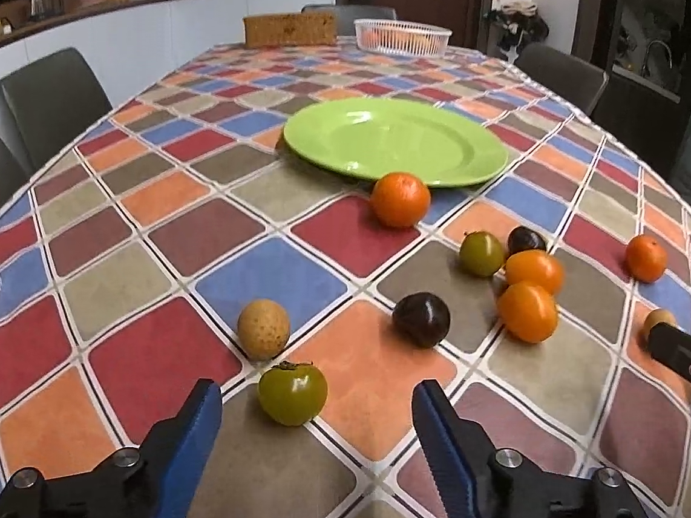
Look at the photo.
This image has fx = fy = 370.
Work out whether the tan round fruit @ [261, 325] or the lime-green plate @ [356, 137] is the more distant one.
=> The lime-green plate
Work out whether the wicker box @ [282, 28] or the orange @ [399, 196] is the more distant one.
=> The wicker box
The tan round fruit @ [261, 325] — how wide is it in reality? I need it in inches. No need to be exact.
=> Around 1 in
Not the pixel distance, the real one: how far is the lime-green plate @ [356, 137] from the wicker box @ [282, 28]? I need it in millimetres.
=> Around 740 mm
